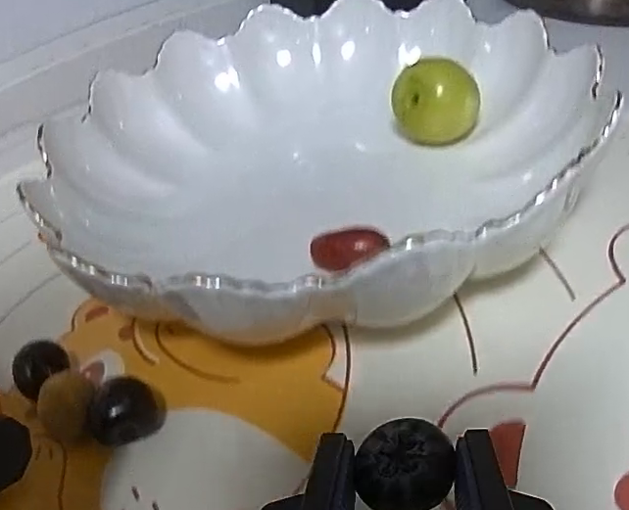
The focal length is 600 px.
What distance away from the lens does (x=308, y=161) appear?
1.128 ft

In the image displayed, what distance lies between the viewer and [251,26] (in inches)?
15.20

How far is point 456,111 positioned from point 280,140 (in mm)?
112

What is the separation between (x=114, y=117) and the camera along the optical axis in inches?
13.28

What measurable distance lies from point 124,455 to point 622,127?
1.101 feet

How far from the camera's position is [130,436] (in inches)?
8.44

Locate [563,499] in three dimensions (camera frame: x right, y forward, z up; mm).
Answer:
(79, 172, -79)

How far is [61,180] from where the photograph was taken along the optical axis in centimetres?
27.8

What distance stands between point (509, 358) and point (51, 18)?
0.475m

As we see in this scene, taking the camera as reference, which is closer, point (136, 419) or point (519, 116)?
point (136, 419)

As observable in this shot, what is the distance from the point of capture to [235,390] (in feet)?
0.767

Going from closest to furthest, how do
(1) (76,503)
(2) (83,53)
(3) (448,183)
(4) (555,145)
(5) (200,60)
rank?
(1) (76,503) < (4) (555,145) < (3) (448,183) < (5) (200,60) < (2) (83,53)

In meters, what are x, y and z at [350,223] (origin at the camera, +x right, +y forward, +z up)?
(0.017, 0.292, 0.015)

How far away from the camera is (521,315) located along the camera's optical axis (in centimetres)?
23.8

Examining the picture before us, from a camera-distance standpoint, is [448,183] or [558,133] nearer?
[558,133]

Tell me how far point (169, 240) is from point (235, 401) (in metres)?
0.105

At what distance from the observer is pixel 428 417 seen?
0.208 m

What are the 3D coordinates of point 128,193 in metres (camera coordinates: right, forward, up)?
(-0.102, 0.321, 0.034)

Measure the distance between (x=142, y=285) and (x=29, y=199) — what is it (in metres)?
0.087

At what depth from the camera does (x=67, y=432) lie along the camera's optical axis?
8.38 inches

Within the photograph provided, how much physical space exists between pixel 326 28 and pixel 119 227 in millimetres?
193

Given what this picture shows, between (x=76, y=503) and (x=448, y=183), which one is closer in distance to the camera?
(x=76, y=503)

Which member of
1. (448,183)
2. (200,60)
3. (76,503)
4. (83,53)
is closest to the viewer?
(76,503)
